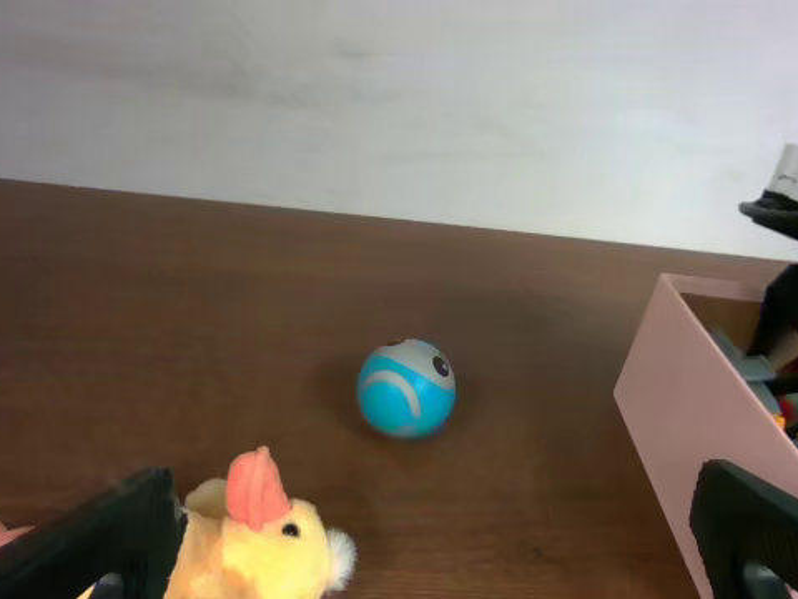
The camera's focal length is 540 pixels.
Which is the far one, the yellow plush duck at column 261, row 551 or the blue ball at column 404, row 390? The blue ball.
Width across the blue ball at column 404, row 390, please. Approx. 2.2 inches.
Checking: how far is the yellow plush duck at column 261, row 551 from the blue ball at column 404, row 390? Approx. 4.4 inches.
